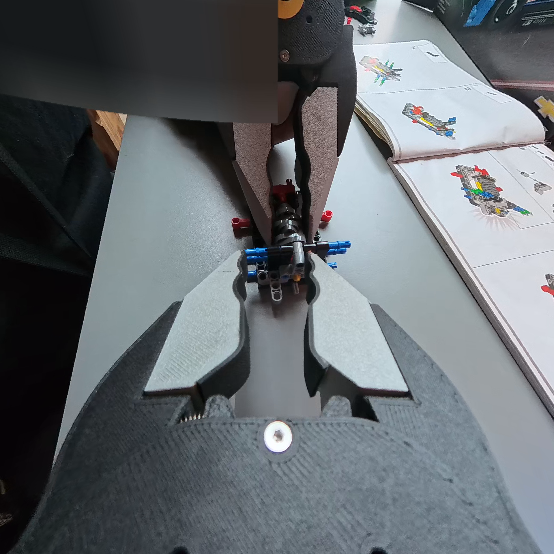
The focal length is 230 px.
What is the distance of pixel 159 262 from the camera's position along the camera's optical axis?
0.186m

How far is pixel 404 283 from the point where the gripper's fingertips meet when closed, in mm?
111

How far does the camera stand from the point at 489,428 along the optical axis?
0.145 meters

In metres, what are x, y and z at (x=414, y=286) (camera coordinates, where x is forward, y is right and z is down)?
(0.186, 0.110, 0.008)

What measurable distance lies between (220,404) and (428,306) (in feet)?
0.587

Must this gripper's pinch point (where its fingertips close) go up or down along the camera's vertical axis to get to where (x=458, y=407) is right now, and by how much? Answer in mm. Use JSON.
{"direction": "down", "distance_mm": 47}

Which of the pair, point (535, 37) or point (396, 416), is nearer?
point (396, 416)

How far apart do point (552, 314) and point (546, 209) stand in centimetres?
11.6

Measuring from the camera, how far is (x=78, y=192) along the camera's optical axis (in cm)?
19.4

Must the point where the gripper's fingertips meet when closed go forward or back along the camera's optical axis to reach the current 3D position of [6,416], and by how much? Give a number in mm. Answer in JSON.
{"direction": "forward", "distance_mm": 32}

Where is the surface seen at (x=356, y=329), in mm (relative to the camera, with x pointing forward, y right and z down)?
(82, 28, 19)

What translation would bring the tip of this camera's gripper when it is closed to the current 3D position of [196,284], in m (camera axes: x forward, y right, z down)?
(0.026, -0.062, 0.019)

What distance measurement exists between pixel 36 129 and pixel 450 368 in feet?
1.077

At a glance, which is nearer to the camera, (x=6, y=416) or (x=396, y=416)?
(x=396, y=416)

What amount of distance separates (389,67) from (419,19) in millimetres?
206

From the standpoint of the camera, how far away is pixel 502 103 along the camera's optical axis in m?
0.284

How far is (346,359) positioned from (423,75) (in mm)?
442

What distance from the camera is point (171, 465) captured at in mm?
45

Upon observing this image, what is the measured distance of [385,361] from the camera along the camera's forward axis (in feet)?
0.232

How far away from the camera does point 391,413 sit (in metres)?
0.058

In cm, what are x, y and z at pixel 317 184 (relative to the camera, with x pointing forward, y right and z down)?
(16.2, 2.8, -6.5)

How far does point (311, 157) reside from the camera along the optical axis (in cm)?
15.6

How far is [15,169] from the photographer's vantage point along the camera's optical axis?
13.8 centimetres

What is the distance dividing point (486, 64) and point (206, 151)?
16.83 inches

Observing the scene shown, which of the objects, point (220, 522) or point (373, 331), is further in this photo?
point (373, 331)

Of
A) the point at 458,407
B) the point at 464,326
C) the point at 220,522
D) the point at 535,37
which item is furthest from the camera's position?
the point at 535,37

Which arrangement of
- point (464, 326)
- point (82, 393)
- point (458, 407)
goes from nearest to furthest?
point (458, 407) → point (82, 393) → point (464, 326)
